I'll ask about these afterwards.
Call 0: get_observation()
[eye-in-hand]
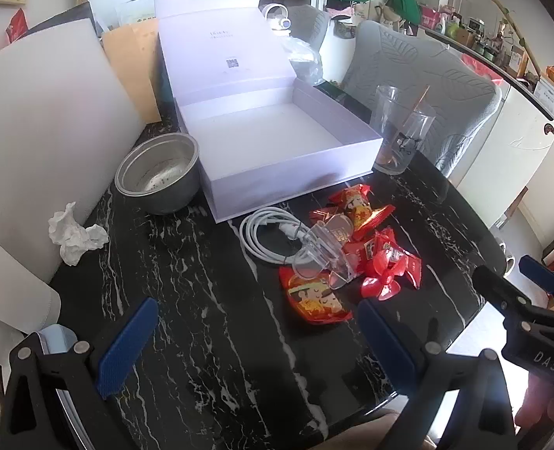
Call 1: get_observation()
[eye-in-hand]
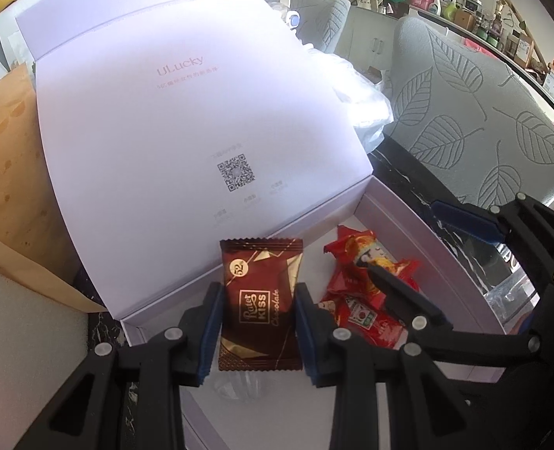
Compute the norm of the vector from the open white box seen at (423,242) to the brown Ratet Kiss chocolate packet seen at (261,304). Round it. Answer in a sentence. Measured point to point, the open white box seen at (423,242) and the brown Ratet Kiss chocolate packet seen at (261,304) are 0.15 m apart.
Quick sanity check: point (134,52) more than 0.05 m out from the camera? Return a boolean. true
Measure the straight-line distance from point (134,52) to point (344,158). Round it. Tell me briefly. Point (134,52) and point (344,158) are 0.18 m apart.
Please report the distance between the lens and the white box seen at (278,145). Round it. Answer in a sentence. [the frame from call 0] The distance between the camera and the white box seen at (278,145) comes out to 0.33 m.
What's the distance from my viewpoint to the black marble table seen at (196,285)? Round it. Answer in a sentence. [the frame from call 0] The range from the camera to the black marble table seen at (196,285) is 0.20 m.
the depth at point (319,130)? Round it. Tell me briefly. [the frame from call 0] The distance from the camera to point (319,130) is 0.36 m.
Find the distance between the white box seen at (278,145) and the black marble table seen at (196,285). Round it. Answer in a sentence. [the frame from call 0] The real-world distance between the white box seen at (278,145) and the black marble table seen at (196,285) is approximately 0.23 m.
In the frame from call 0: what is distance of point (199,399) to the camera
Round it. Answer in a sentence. From where the picture was taken, point (199,399) is about 0.14 m away.
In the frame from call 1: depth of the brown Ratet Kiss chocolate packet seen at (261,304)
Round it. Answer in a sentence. The brown Ratet Kiss chocolate packet seen at (261,304) appears at a camera distance of 0.11 m.
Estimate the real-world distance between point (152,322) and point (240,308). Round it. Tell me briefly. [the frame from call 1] distance from point (152,322) to point (240,308) is roughly 0.08 m
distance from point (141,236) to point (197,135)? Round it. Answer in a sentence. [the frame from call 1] The real-world distance between point (141,236) and point (197,135) is approximately 0.07 m.
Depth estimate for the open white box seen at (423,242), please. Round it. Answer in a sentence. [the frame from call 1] The open white box seen at (423,242) appears at a camera distance of 0.17 m.
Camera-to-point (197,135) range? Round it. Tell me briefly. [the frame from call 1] The depth at point (197,135) is 0.13 m.
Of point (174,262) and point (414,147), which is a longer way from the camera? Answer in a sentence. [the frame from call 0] Of point (174,262) and point (414,147), the camera is farther from point (414,147).
